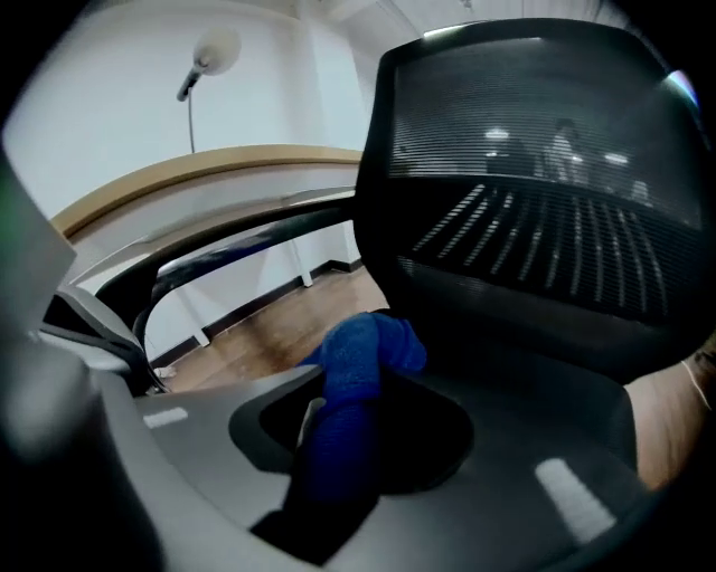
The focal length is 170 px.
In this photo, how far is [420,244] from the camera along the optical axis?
196mm

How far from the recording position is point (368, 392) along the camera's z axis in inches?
2.72

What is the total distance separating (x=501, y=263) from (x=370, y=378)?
18.1cm

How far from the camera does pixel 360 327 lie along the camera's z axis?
10.4 cm

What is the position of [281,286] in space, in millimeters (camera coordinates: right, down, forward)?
(-593, 38, 1302)

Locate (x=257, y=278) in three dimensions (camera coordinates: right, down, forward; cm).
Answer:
(-71.5, -2.4, 114.9)

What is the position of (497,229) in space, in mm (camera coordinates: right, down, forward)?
(149, -55, 142)

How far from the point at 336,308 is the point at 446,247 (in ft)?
3.21

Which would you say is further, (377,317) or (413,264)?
(413,264)

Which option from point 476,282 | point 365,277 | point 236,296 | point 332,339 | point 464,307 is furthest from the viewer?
point 365,277

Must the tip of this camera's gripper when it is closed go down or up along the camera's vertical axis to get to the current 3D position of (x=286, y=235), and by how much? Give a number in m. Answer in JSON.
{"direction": "up", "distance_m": 0.104}

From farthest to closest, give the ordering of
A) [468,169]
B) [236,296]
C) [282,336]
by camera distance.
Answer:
1. [236,296]
2. [282,336]
3. [468,169]

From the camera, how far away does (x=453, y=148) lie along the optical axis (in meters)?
0.15

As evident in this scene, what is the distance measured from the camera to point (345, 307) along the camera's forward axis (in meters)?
1.10

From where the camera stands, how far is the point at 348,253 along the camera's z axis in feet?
4.85

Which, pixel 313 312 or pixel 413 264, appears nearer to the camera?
pixel 413 264

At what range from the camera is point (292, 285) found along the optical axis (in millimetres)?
1379

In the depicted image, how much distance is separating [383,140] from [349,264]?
1331 millimetres

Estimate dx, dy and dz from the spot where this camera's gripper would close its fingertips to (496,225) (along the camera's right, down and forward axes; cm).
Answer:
(15.4, -11.2, 3.5)

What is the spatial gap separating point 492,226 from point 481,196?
0.03 metres

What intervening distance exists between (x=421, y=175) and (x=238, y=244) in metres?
0.21

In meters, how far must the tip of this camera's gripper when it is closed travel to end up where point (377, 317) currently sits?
0.04

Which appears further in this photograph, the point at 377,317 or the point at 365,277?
the point at 365,277

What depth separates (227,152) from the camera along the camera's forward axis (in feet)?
0.51

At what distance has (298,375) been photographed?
0.08 m

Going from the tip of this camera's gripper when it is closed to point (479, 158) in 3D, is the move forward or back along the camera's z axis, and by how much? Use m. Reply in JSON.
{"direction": "forward", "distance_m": 0.026}

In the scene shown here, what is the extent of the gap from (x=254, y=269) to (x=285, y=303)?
341 millimetres
